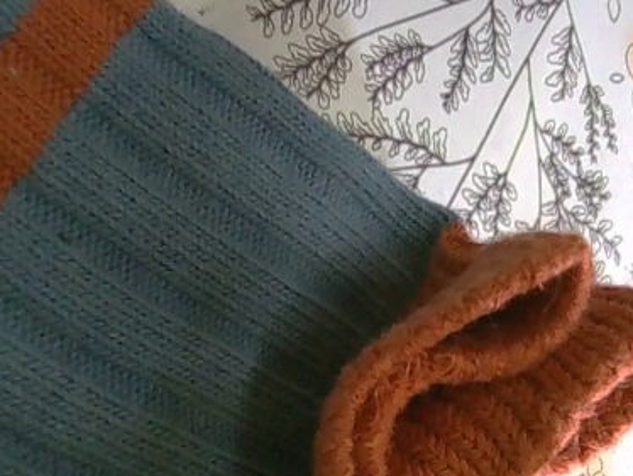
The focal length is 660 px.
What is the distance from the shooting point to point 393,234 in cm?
10.5

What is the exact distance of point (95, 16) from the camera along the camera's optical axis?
0.280 feet

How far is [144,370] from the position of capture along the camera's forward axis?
8.4 centimetres

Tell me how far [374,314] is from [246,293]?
22 millimetres

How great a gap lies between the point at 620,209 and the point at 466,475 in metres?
0.096

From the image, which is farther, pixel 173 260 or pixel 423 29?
pixel 423 29

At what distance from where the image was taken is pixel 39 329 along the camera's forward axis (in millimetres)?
79

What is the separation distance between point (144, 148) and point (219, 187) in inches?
0.42

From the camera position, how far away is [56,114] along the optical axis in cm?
8.2

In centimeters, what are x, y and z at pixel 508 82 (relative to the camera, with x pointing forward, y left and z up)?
(13.2, -3.9, 3.1)

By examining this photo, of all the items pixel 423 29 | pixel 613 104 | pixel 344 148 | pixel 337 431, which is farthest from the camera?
pixel 613 104

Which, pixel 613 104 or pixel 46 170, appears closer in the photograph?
pixel 46 170

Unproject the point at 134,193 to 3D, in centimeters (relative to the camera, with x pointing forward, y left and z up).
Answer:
(8.5, 2.3, 0.5)

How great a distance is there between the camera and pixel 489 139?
0.420 feet

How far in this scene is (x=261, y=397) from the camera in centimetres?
9.2

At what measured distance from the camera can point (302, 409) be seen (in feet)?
0.310

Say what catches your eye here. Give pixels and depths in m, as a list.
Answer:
- orange cuff (522, 356): 0.073 m

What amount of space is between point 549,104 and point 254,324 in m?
0.083
